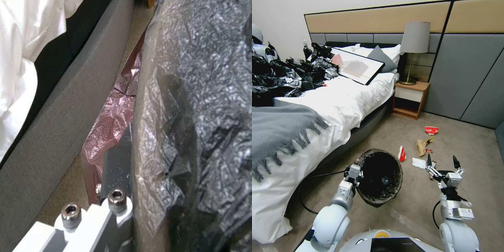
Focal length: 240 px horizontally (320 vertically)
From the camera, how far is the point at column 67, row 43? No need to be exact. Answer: 27 inches
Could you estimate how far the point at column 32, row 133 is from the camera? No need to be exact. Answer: 22 inches
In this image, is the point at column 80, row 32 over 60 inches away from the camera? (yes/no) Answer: No
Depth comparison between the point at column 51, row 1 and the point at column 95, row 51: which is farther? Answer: The point at column 95, row 51
